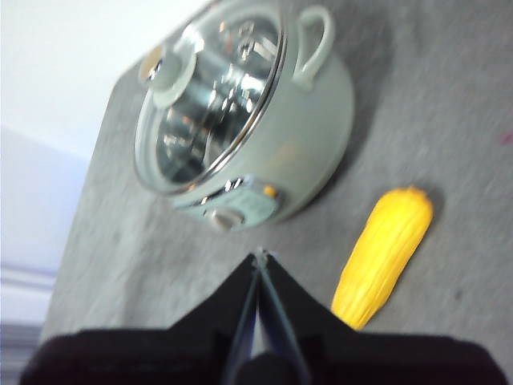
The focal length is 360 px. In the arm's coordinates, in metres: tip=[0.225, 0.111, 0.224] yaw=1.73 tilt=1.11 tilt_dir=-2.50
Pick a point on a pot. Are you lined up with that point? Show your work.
Pot: at (269, 79)
Spot straight below the gripper: (460, 339)
Offset right in the image ≈ -0.052 m
Offset up in the image ≈ 0.191 m
Image right, in the arm's axes = (cos(yaw), sin(yaw)) = (cos(1.73), sin(1.73)) = (-0.159, 0.987)
Image up, in the arm's axes = (-sin(yaw), cos(yaw)) = (-0.987, -0.159)
Move = offset right * image right + offset up * image up = -0.052 * (-0.159, 0.987) + 0.191 * (-0.987, -0.159) = (-0.180, -0.082) m
Target = tip + move = (0.225, 0.111) + (-0.180, -0.082) = (0.045, 0.029) m
Distance to move = sqrt((-0.180)^2 + (-0.082)^2) = 0.198 m
Lined up (within 0.02 m)? 0.198 >= 0.02, so no
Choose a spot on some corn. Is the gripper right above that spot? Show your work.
Corn: at (399, 218)
Spot straight below the gripper: (460, 339)
Offset right in the image ≈ -0.012 m
Offset up in the image ≈ 0.091 m
Image right, in the arm's axes = (cos(yaw), sin(yaw)) = (cos(1.73), sin(1.73)) = (-0.159, 0.987)
Image up, in the arm's axes = (-sin(yaw), cos(yaw)) = (-0.987, -0.159)
Move = offset right * image right + offset up * image up = -0.012 * (-0.159, 0.987) + 0.091 * (-0.987, -0.159) = (-0.088, -0.026) m
Target = tip + move = (0.225, 0.111) + (-0.088, -0.026) = (0.137, 0.085) m
Distance to move = sqrt((-0.088)^2 + (-0.026)^2) = 0.092 m
Lined up (within 0.02 m)? 0.092 >= 0.02, so no
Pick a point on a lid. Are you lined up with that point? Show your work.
Lid: at (212, 90)
Spot straight below the gripper: (460, 339)
Offset right in the image ≈ -0.181 m
Offset up in the image ≈ 0.300 m
Image right, in the arm's axes = (cos(yaw), sin(yaw)) = (cos(1.73), sin(1.73)) = (-0.159, 0.987)
Image up, in the arm's axes = (-sin(yaw), cos(yaw)) = (-0.987, -0.159)
Move = offset right * image right + offset up * image up = -0.181 * (-0.159, 0.987) + 0.300 * (-0.987, -0.159) = (-0.267, -0.226) m
Target = tip + move = (0.225, 0.111) + (-0.267, -0.226) = (-0.042, -0.115) m
Distance to move = sqrt((-0.267)^2 + (-0.226)^2) = 0.350 m
Lined up (within 0.02 m)? 0.350 >= 0.02, so no
